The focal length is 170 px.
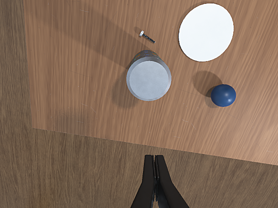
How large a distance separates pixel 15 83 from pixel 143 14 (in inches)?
54.52

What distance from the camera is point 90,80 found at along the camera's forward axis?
334 mm

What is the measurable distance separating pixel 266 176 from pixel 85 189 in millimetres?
1721

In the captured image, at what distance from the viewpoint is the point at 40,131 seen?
1.444 meters

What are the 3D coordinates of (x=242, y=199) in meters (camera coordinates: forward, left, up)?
(1.682, -1.034, -0.956)

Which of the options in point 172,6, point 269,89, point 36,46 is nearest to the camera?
point 172,6

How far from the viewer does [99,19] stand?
29.4 cm

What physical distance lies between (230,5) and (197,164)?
1.486m

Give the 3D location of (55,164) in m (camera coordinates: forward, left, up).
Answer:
(1.567, 0.774, -0.557)

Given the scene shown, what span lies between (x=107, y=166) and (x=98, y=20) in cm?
148.0

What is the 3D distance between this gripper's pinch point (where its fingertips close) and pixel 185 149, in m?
0.300

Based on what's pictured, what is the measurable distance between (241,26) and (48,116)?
412mm

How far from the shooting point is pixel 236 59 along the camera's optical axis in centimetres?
31.4

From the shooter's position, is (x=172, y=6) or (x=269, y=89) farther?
(x=269, y=89)

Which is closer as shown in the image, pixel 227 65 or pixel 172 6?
pixel 172 6

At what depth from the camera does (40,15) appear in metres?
0.294

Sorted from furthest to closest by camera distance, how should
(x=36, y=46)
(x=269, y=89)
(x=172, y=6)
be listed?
(x=269, y=89) > (x=36, y=46) > (x=172, y=6)

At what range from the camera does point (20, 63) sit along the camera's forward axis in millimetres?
1237

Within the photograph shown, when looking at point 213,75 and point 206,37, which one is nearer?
point 206,37

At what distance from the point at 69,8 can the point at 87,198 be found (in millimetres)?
1866

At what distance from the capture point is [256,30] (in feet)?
0.971

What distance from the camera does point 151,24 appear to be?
0.295 meters

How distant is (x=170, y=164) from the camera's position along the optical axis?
1.542m

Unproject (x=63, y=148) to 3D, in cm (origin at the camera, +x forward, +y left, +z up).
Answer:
(150.2, 66.9, -39.5)

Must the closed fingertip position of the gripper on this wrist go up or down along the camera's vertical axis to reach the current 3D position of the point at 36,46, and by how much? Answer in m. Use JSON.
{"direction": "up", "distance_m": 0.148}

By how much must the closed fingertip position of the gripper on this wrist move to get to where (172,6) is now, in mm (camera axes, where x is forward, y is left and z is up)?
(173, -46, 206)
